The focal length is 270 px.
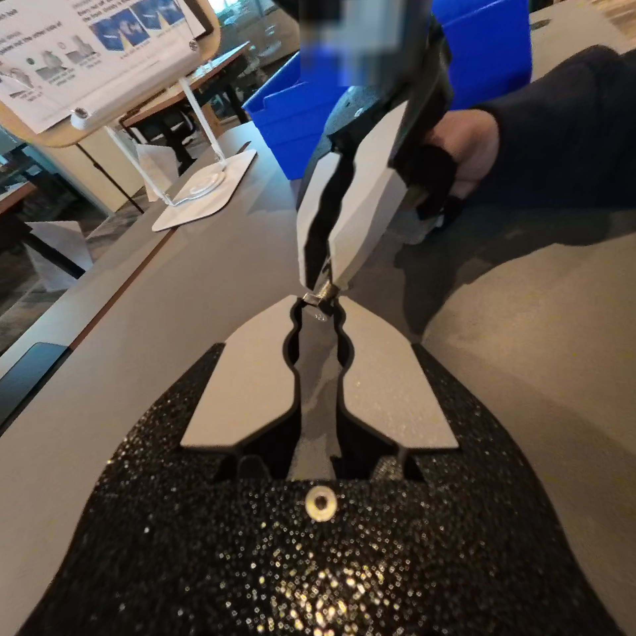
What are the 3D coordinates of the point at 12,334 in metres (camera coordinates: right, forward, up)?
(-2.625, 2.289, -0.144)

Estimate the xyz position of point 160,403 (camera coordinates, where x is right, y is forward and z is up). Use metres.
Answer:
(-0.043, 0.073, -0.023)

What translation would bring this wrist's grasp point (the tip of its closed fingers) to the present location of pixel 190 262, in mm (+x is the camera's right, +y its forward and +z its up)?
(-171, 215, 65)

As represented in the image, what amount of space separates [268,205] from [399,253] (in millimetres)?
227

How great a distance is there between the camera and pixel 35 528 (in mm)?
196

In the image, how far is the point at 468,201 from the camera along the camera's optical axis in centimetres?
23.9

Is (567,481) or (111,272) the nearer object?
(567,481)

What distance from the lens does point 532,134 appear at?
6.64 inches

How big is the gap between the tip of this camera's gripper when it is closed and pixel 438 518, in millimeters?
108

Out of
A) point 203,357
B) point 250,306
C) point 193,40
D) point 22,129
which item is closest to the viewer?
point 203,357

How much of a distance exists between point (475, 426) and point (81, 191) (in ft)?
14.581

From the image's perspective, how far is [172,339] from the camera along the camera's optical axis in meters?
0.274

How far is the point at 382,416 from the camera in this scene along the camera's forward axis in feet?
0.231

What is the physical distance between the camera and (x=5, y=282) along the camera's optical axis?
10.284ft

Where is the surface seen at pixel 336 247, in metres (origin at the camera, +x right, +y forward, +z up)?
(0.009, 0.127, 0.033)

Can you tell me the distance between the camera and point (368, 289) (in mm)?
220

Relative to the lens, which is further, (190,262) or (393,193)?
(190,262)

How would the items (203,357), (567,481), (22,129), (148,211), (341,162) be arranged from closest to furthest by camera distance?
(203,357) < (567,481) < (341,162) < (22,129) < (148,211)

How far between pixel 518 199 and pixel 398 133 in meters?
0.142

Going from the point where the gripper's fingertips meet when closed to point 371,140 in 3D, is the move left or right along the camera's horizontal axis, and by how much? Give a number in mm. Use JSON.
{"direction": "right", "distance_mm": 27}

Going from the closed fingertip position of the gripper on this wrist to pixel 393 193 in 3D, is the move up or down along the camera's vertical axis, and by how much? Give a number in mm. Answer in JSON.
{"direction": "up", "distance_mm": 48}

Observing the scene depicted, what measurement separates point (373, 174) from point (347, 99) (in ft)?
0.298

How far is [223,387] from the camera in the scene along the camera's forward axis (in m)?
0.078

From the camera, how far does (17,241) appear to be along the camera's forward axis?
3.876ft

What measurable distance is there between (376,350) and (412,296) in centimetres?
12.3

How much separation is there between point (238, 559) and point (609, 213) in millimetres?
277

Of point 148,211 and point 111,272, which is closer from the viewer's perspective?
point 111,272
